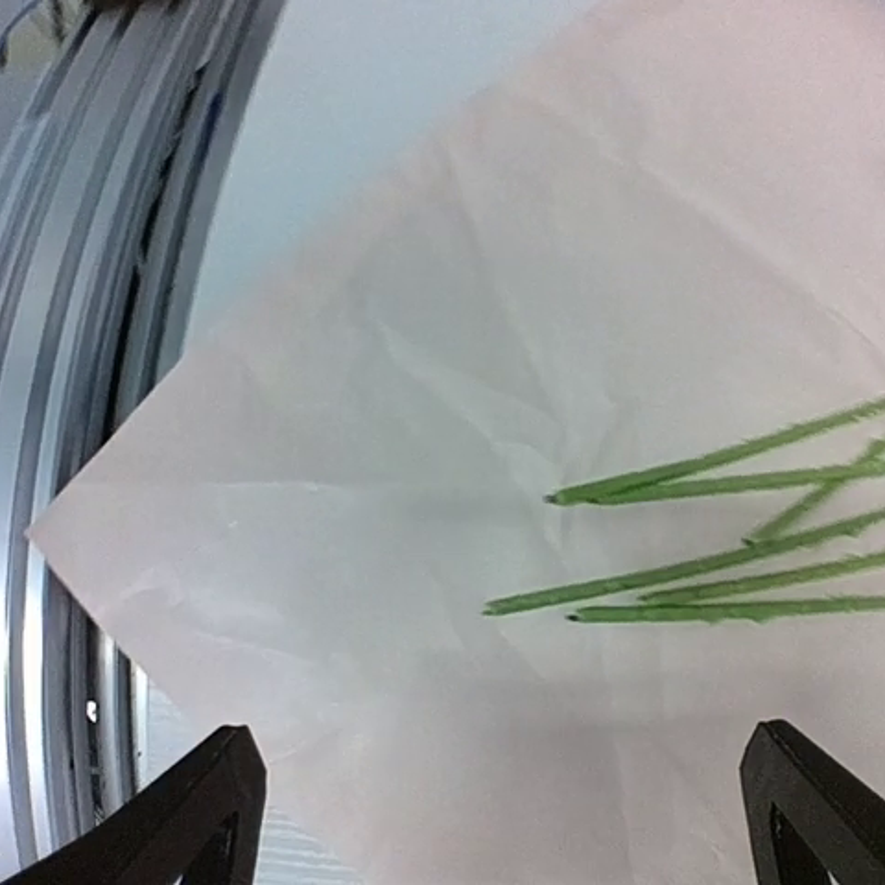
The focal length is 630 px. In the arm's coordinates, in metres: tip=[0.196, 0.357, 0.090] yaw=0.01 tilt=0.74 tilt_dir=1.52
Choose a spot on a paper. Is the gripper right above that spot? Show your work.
Paper: at (731, 220)
Spot straight below the gripper: (487, 697)
Offset right in the picture ≈ 0.100 m
Offset up in the picture ≈ 0.176 m
Picture right, in the arm's axes = (cos(yaw), sin(yaw)) = (cos(0.01), sin(0.01)) = (1.000, 0.010)
Picture up, in the arm's axes = (-sin(yaw), cos(yaw)) = (-0.010, 1.000)
Move = offset right * picture right + offset up * picture up = 0.100 * (1.000, 0.010) + 0.176 * (-0.010, 1.000) = (0.098, 0.177) m
New position = tip + move = (0.196, 0.357) + (0.098, 0.177) = (0.294, 0.534) m
Length of the move = sqrt(0.098^2 + 0.177^2) = 0.202 m
Lined up (within 0.02 m)? 0.202 >= 0.02, so no
